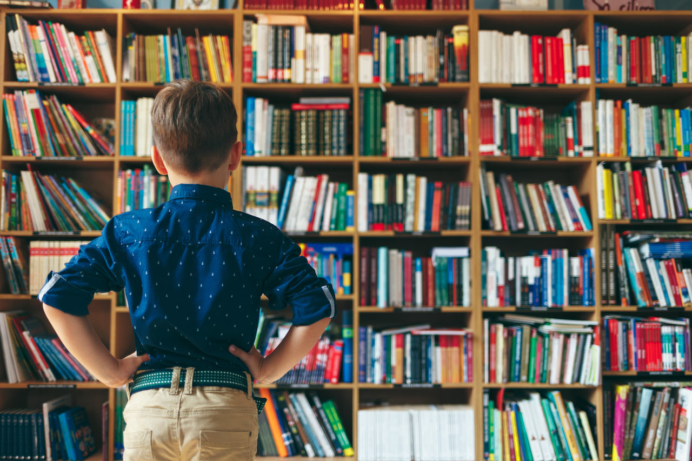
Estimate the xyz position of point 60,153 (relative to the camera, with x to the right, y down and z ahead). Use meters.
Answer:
(-1.49, -0.40, 2.66)

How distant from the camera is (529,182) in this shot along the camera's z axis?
9.61 feet

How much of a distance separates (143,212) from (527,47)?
2360 millimetres

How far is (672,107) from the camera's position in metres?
2.90

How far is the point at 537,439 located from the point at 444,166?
1.48 metres

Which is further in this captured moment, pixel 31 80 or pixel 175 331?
pixel 31 80

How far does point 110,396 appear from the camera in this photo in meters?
2.52

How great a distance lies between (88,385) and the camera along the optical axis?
2533 millimetres

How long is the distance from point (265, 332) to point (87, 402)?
3.76ft

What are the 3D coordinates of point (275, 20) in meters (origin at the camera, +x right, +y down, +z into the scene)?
(-0.36, -1.09, 2.63)

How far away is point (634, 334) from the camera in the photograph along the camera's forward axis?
2562mm

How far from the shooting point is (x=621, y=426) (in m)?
2.48

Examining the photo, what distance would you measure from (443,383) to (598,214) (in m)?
1.16

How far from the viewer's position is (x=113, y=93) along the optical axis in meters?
2.76

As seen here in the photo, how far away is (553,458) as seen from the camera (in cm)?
249

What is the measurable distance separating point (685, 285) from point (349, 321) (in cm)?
171

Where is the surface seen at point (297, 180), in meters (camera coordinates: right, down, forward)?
(-0.25, -0.26, 2.61)

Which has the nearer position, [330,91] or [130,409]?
[130,409]

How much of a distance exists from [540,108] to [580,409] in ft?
5.38

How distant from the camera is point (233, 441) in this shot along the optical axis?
0.86 m
